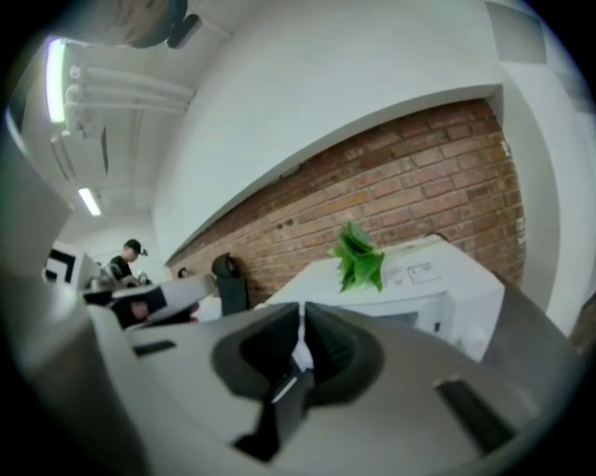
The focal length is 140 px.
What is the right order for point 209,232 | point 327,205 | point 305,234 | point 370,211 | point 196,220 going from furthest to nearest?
point 209,232 → point 196,220 → point 305,234 → point 327,205 → point 370,211

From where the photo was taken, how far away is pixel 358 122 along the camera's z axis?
35.9cm

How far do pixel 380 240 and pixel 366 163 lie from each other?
30.5 centimetres

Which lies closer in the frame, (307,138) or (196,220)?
(307,138)

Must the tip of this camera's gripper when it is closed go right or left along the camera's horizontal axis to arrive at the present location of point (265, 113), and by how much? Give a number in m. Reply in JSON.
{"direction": "left", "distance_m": 0.145}

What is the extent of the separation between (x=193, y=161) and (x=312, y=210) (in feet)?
3.533

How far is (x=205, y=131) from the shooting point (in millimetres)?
757

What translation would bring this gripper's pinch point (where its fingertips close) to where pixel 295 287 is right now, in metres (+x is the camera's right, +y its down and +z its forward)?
(-0.006, 0.083, 0.243)

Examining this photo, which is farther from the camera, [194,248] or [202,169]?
[194,248]

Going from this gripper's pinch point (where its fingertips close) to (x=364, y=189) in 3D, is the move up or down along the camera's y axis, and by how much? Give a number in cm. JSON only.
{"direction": "up", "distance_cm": 23.1}

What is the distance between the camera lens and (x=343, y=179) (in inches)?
21.03

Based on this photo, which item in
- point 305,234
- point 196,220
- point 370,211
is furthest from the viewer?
point 196,220

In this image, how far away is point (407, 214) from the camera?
43.8 centimetres

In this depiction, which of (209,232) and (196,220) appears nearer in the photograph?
(196,220)

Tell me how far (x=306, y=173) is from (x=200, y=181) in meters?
0.809

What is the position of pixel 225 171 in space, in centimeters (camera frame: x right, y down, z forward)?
(-41.5, -35.5, 68.8)

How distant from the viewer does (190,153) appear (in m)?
0.914

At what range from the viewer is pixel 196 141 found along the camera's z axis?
0.843m

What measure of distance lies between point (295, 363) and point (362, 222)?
52.5cm

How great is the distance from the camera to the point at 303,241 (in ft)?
2.237

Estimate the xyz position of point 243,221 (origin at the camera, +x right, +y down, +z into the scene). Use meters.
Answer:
(-0.374, -0.089, 0.881)

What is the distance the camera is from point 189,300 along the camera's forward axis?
13.2 cm

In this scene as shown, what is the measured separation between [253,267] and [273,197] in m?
0.496

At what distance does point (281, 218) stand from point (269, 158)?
0.302 m

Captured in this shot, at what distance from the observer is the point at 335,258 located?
479mm

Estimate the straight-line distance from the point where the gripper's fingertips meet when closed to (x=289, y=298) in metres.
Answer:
0.213

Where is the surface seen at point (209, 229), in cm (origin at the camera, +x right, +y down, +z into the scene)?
(-83.9, -5.5, 115.6)
